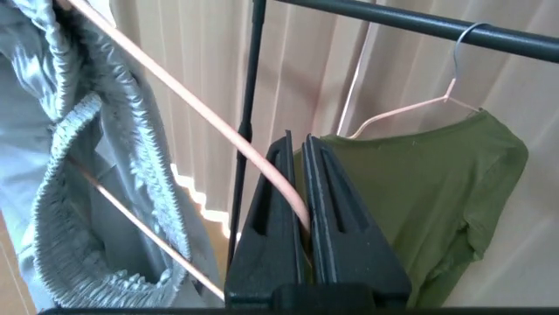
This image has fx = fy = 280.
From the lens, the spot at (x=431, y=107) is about 57.2 cm away.
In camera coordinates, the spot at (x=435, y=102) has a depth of 56.1 cm.
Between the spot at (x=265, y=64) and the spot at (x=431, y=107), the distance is 42.5 cm.
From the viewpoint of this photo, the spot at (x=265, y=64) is 76.2 cm away.
